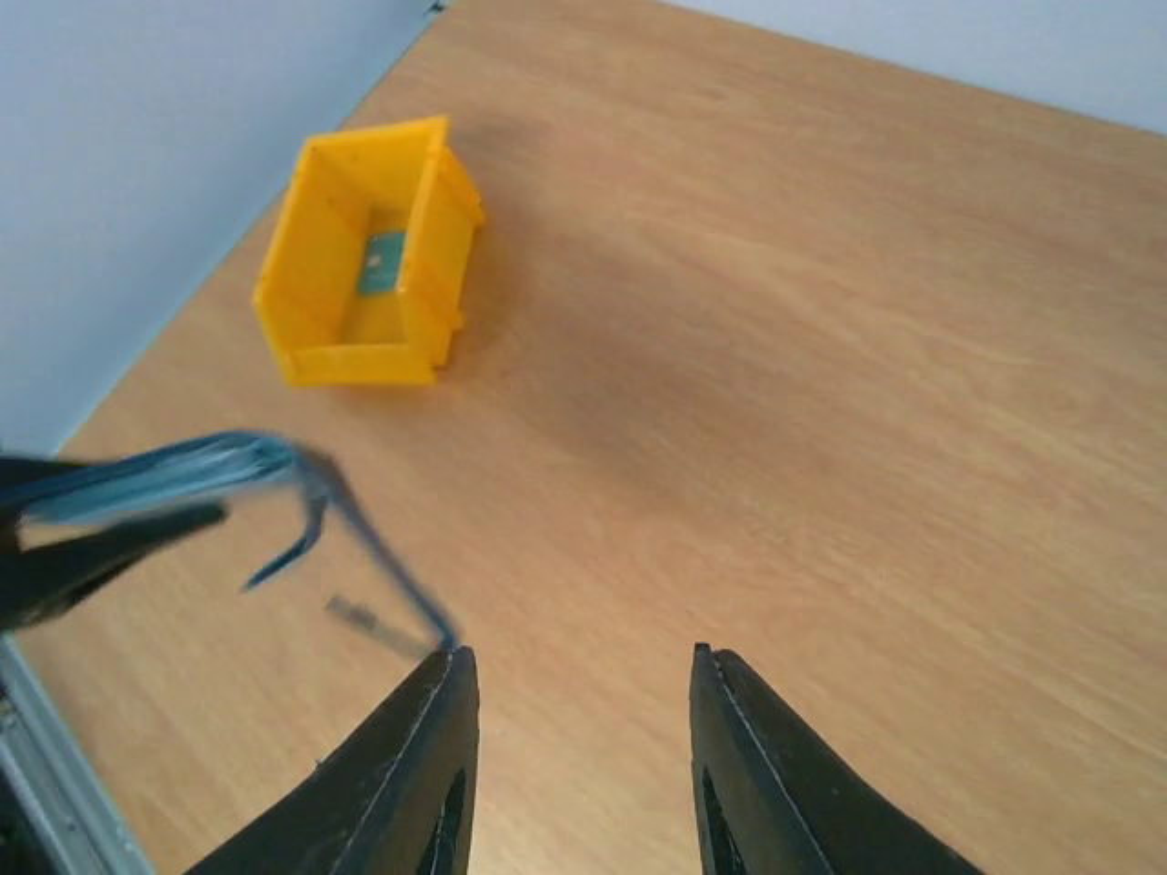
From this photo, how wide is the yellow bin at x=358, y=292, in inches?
5.1
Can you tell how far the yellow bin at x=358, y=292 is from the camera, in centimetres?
55.2
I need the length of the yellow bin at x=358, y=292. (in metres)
0.185
